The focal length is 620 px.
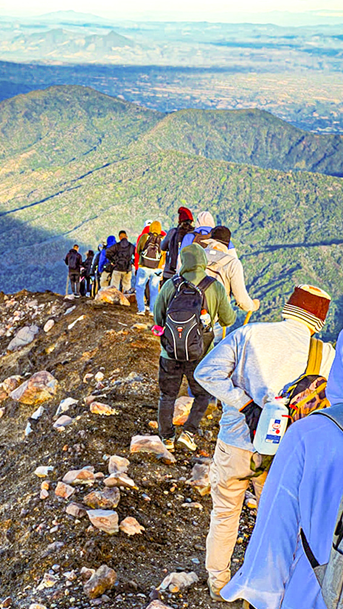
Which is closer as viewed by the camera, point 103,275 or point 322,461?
point 322,461

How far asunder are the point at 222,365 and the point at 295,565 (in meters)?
1.88

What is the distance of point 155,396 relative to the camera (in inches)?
337

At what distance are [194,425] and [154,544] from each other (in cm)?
191

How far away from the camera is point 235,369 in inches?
171

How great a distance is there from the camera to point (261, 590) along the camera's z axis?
2599 mm

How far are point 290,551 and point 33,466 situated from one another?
5.25 m

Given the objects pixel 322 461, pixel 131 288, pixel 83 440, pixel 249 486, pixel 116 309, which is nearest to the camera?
pixel 322 461

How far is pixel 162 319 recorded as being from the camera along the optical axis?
669cm

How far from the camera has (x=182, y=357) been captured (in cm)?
651

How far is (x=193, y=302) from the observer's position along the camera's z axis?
6386 millimetres

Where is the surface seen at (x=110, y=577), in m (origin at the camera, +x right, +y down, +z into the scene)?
(-0.49, 2.22, 4.95)

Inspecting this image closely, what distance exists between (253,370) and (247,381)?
10 centimetres

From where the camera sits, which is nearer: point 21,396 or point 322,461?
point 322,461

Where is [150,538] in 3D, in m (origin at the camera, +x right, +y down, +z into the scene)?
(-0.20, 2.20, 5.74)

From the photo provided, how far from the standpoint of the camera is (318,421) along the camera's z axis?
2432 mm

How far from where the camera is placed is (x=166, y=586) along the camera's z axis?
5.05m

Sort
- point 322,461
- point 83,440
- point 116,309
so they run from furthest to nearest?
1. point 116,309
2. point 83,440
3. point 322,461

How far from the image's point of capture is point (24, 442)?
808 cm

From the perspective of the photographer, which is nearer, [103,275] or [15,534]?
[15,534]

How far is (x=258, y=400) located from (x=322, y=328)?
65 centimetres

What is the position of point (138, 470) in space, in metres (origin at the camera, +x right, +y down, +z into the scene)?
(-0.36, 1.81, 6.69)

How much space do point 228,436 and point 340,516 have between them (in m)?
2.29
